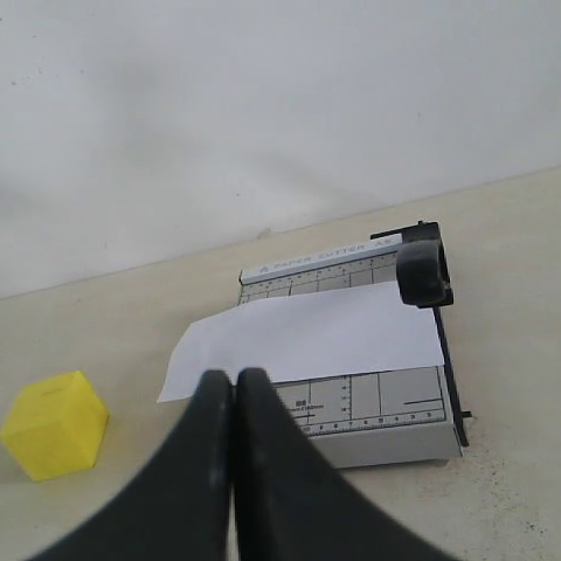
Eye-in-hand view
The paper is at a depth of 452 millimeters.
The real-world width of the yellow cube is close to 92 millimeters.
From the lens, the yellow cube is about 474 millimeters away.
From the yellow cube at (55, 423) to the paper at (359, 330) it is 258 millimeters.
